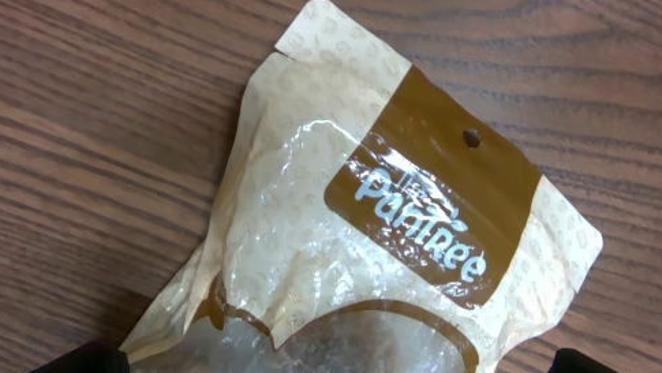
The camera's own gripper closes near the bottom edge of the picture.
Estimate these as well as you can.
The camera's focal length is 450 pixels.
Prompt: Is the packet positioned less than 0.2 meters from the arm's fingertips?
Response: Yep.

